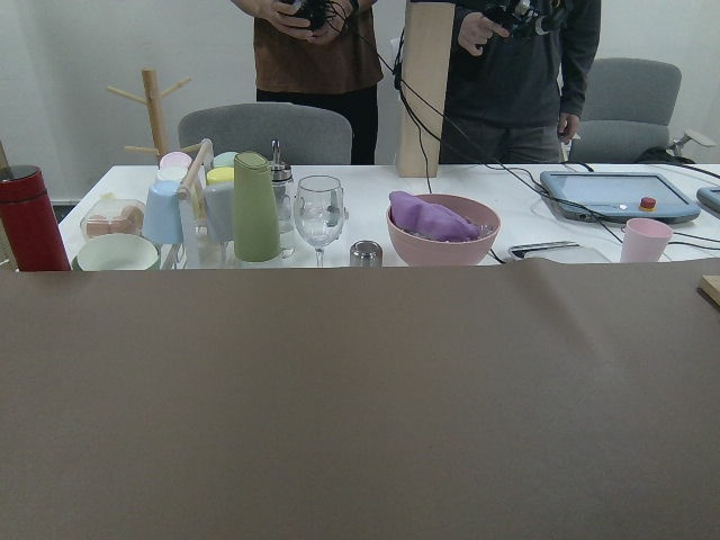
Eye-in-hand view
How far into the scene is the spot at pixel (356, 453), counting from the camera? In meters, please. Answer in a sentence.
From the viewpoint of this photo, the spot at pixel (356, 453) is 0.47 m away.
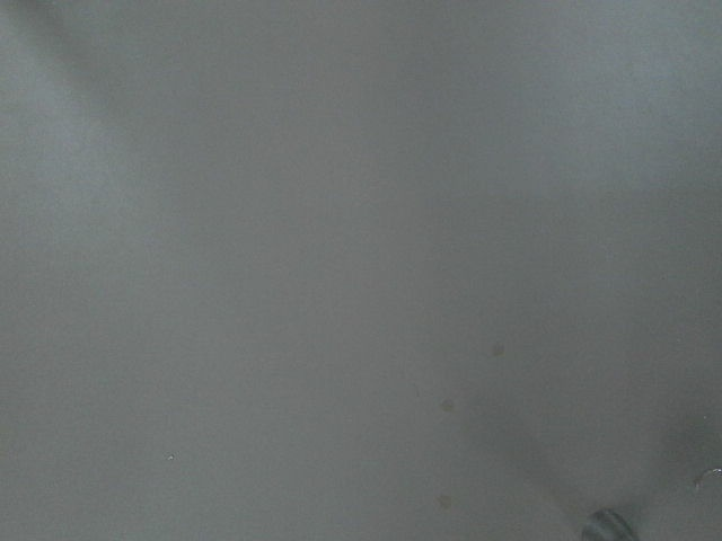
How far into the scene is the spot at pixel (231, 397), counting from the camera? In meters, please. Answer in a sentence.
From the viewpoint of this photo, the spot at pixel (231, 397) is 0.45 m away.
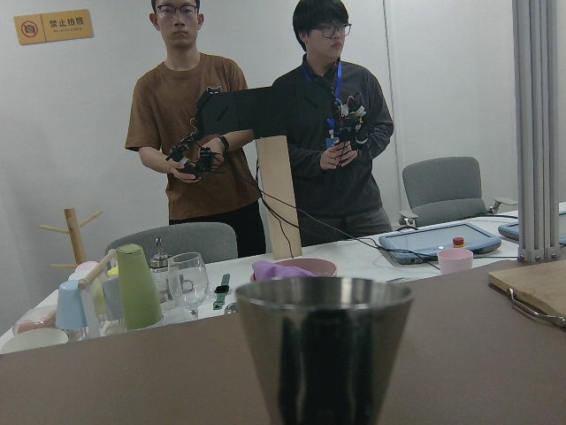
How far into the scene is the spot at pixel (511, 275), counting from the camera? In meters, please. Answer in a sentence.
From the viewpoint of this photo, the spot at pixel (511, 275) is 0.68 m away.
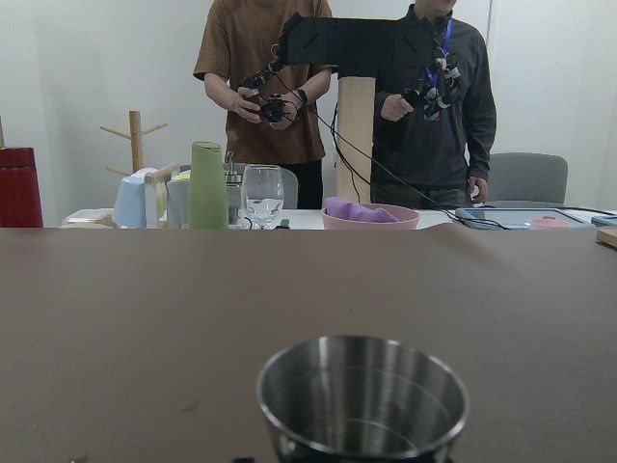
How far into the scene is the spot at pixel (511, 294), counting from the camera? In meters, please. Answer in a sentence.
From the viewpoint of this photo, the spot at pixel (511, 294) is 0.47 m away.
